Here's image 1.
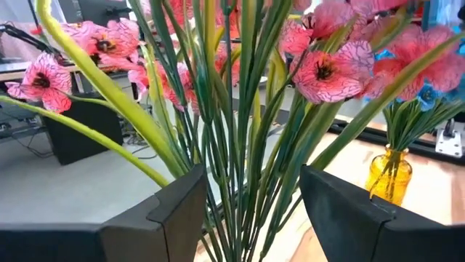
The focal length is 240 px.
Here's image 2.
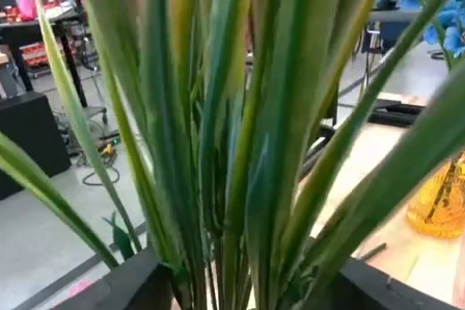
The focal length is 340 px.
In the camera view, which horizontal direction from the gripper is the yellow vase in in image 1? Right
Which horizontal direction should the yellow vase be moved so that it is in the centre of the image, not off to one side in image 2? Left
